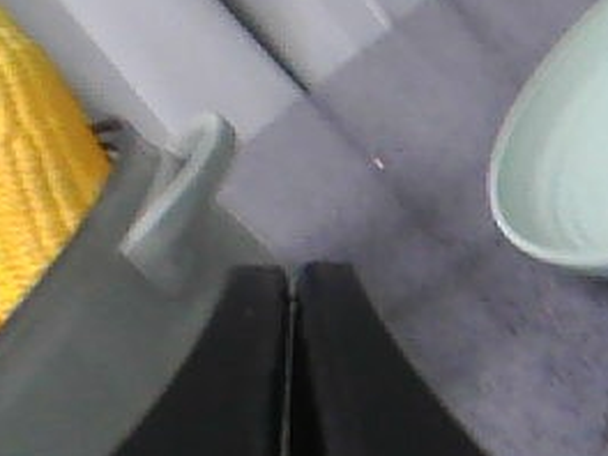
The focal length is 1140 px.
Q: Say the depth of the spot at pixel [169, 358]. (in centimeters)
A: approximately 37.3 centimeters
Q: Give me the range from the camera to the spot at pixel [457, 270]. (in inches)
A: approximately 18.9 inches
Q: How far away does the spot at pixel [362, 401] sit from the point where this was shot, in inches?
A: approximately 3.6 inches
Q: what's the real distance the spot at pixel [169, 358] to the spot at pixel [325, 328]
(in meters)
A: approximately 0.276 meters
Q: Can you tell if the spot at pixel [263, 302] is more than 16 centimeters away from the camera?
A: no
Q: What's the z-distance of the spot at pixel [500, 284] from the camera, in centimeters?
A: approximately 44.8 centimeters
